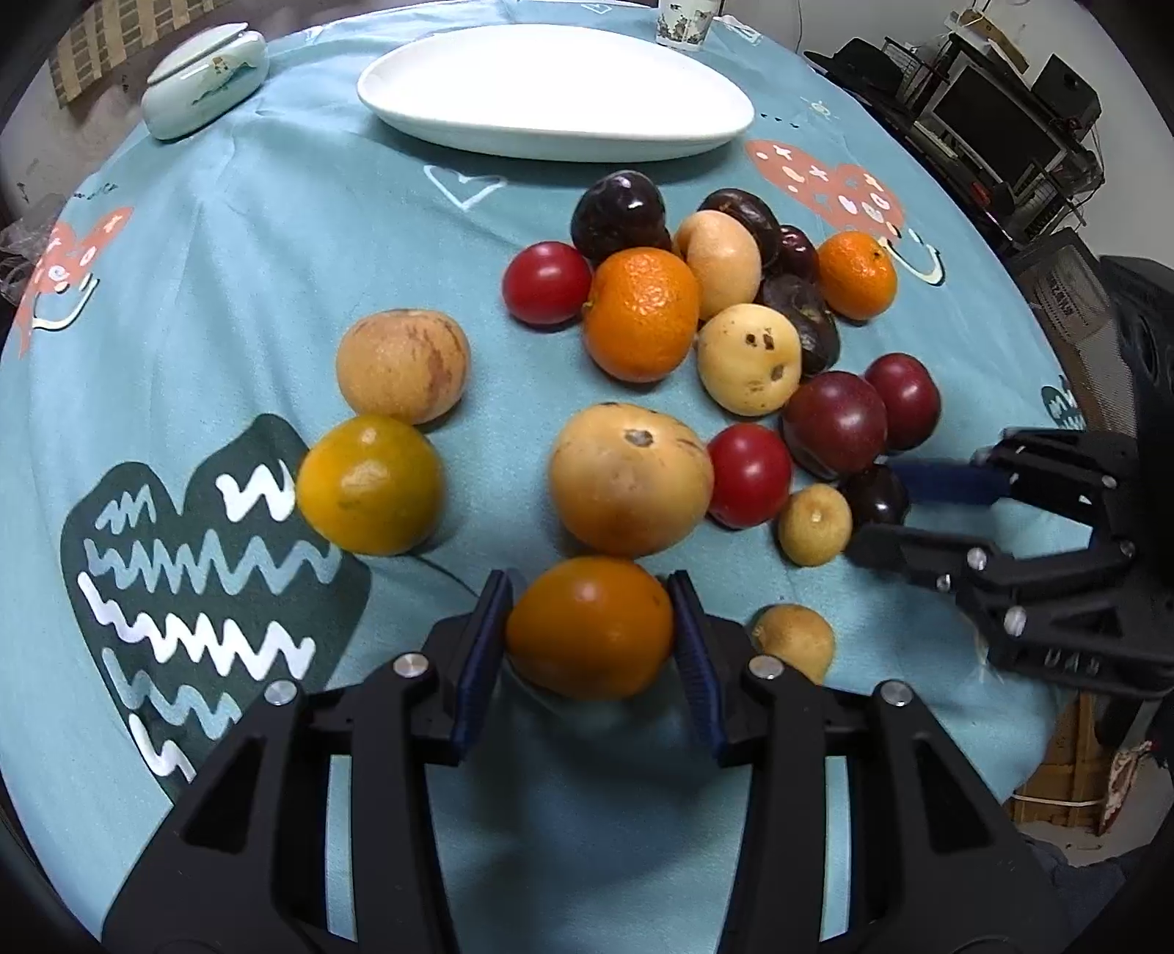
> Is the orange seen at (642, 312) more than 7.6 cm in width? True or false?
False.
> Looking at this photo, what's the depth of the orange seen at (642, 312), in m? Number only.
0.127
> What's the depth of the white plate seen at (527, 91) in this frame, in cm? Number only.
22.4
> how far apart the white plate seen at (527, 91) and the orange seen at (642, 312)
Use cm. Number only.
23.6
